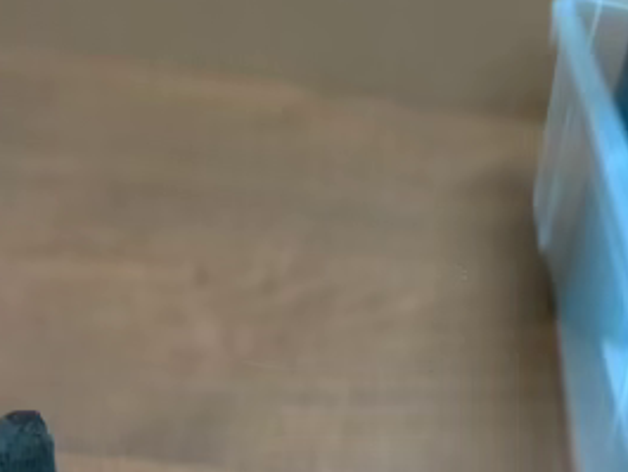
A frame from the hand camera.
measured depth of the point at (482, 20):
568 millimeters.
the point at (60, 179) z distance from camera:
468 millimeters.
estimated depth of the point at (377, 364):
360 millimeters.
